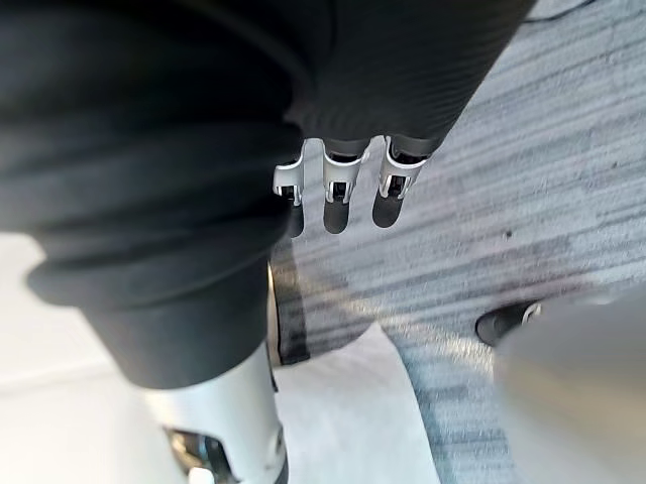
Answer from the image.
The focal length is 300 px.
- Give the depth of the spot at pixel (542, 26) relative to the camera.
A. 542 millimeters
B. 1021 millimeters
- A. 542 millimeters
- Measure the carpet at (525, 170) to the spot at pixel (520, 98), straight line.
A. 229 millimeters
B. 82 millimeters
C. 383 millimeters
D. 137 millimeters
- D. 137 millimeters
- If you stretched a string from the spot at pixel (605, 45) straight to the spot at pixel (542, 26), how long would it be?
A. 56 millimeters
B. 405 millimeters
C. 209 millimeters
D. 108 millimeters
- D. 108 millimeters
